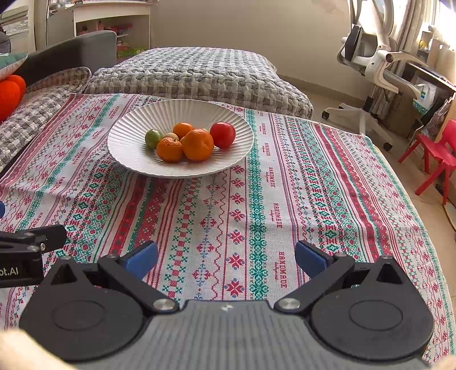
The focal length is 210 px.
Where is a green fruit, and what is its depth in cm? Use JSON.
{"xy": [153, 139], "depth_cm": 27.7}
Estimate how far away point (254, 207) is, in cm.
24.9
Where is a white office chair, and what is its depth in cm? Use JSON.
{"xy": [370, 71], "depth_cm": 77.1}
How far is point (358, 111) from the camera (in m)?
1.16
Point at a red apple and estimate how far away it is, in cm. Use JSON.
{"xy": [224, 134], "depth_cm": 27.9}
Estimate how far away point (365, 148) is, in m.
0.41
